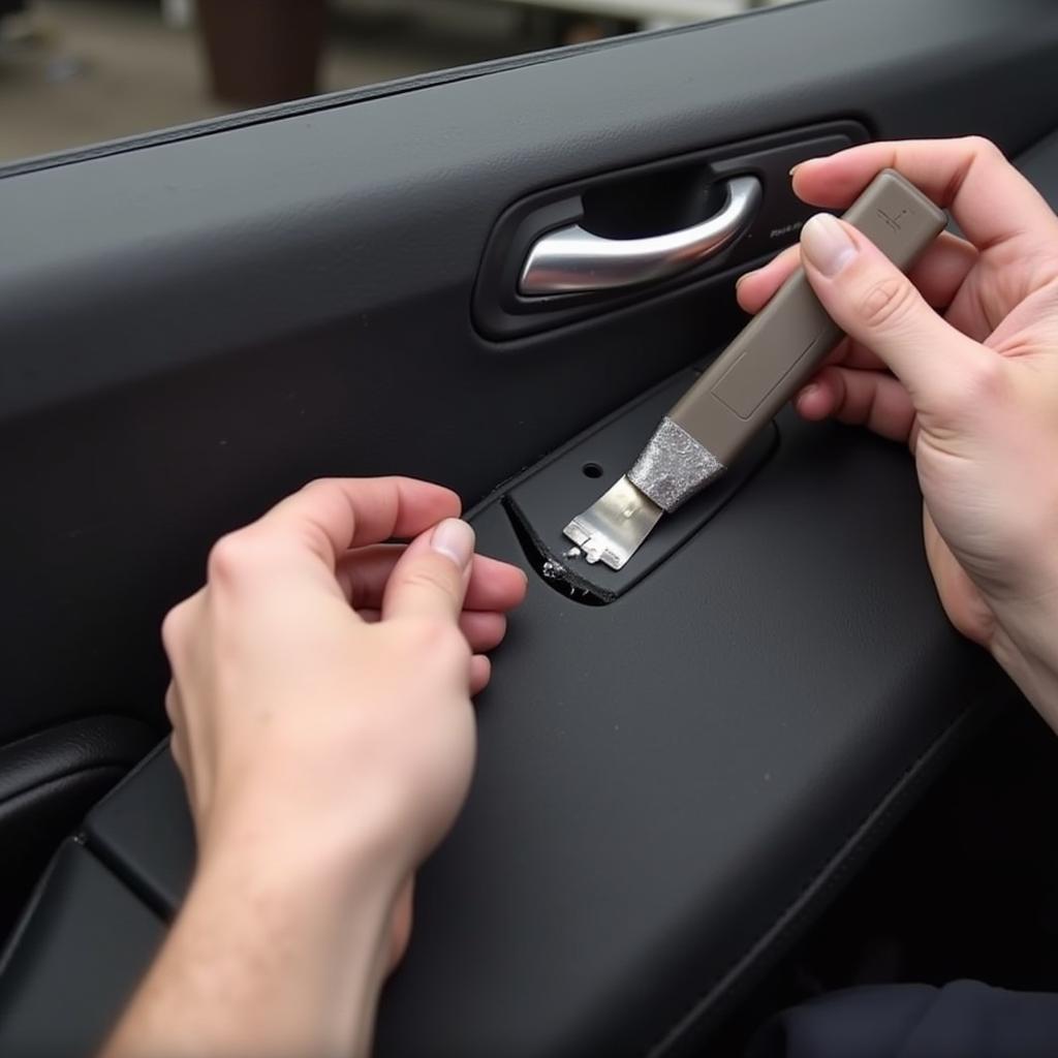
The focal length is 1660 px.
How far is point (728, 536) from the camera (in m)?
0.579
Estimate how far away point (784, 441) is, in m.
0.608
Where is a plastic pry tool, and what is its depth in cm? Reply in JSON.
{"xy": [745, 385], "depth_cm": 57.5}
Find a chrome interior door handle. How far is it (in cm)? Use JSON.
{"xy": [632, 256], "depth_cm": 58.5}
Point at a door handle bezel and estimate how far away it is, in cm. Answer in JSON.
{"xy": [600, 186], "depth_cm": 58.1}
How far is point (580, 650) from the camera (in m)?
0.550
